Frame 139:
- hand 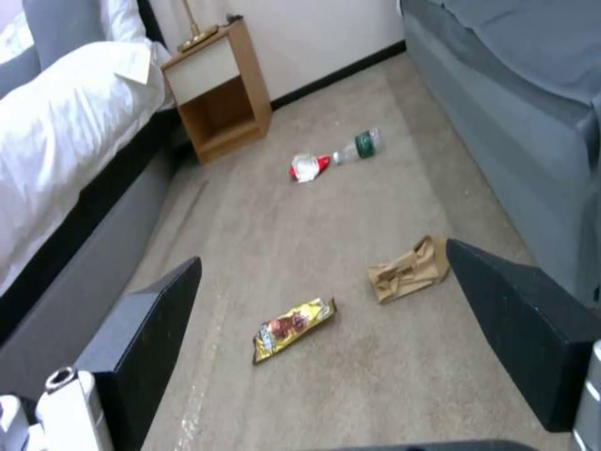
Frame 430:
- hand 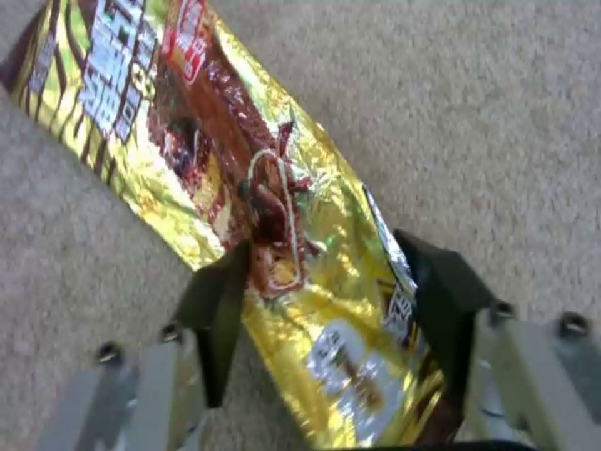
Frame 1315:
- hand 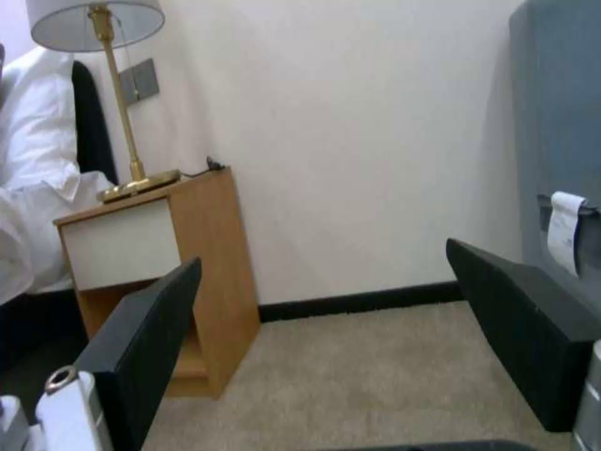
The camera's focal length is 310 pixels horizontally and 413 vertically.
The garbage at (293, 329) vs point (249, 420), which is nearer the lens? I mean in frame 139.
point (249, 420)
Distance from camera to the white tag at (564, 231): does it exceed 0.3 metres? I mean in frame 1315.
Yes
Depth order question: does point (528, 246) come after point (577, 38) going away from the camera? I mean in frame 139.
Yes
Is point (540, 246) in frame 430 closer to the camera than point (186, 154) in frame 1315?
Yes
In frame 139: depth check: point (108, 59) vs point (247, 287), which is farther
point (108, 59)
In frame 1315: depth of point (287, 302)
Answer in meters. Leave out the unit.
1.079
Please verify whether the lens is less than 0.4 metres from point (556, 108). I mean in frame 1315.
No
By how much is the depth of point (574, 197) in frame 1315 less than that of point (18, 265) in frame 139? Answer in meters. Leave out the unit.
0.337
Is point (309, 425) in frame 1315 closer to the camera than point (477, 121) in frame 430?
No
